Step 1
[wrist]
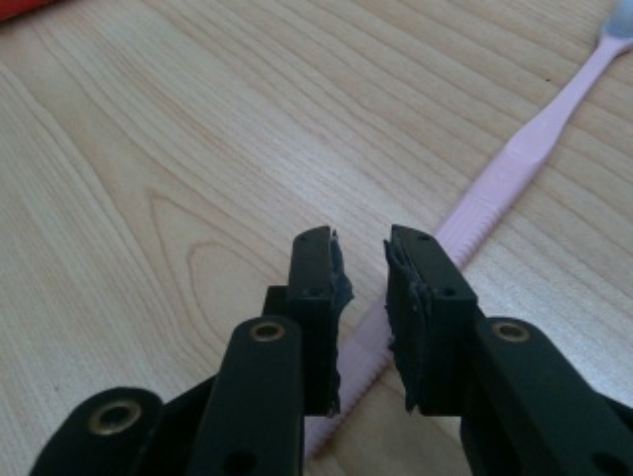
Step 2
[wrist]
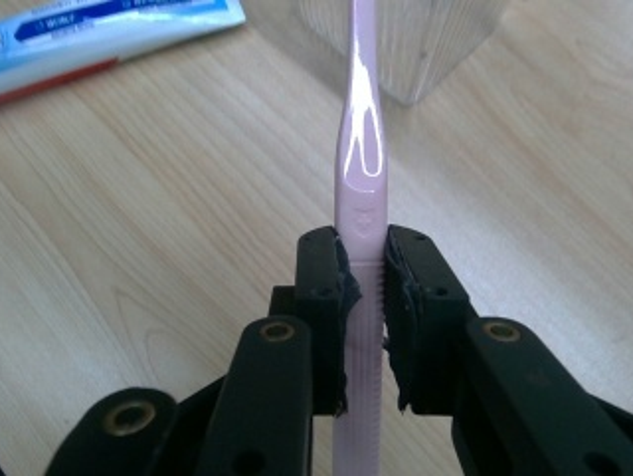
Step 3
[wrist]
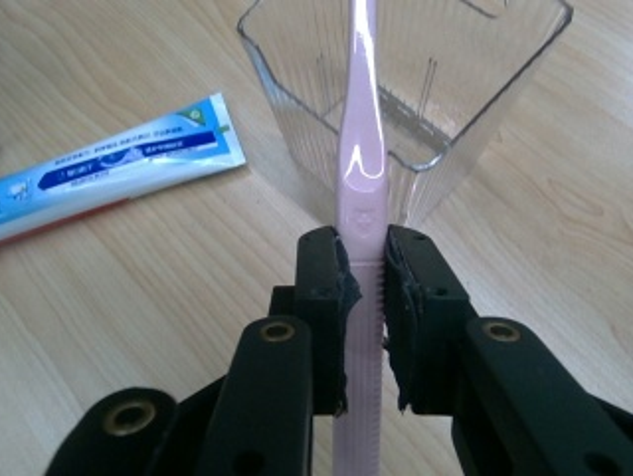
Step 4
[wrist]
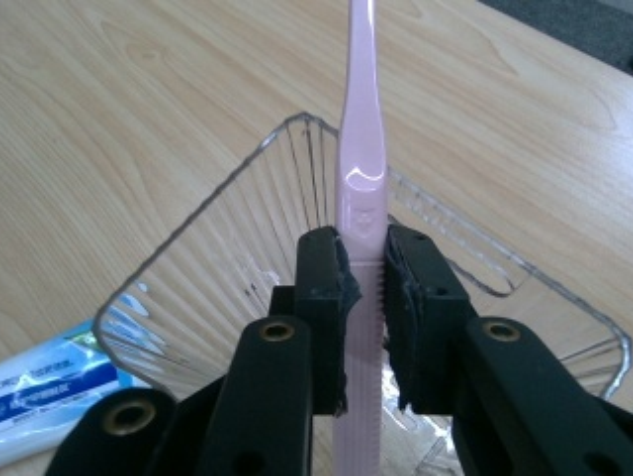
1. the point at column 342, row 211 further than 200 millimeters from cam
No.
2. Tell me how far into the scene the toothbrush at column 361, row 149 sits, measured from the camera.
~94 millimeters.
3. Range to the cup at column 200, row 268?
~145 millimeters.
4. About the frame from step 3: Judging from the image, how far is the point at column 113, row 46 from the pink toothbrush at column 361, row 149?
~319 millimeters.
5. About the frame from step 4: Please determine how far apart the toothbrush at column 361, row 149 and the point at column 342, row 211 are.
~14 millimeters.
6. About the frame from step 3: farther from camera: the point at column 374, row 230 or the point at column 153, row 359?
The point at column 153, row 359.
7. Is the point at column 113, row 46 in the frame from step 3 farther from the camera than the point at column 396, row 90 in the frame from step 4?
Yes.
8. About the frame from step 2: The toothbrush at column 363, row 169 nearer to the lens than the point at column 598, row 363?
Yes.
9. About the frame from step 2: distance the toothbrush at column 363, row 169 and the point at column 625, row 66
~228 millimeters.
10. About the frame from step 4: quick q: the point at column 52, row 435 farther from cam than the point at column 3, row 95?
No.
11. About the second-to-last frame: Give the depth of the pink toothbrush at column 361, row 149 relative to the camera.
~94 millimeters.
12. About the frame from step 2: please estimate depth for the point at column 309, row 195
~235 millimeters.
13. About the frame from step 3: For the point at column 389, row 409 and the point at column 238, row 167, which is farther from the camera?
The point at column 238, row 167.
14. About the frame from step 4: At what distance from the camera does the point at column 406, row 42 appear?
~306 millimeters.
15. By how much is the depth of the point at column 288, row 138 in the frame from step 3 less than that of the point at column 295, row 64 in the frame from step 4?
49 millimeters.
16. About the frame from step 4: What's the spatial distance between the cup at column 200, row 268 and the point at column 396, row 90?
~202 millimeters.
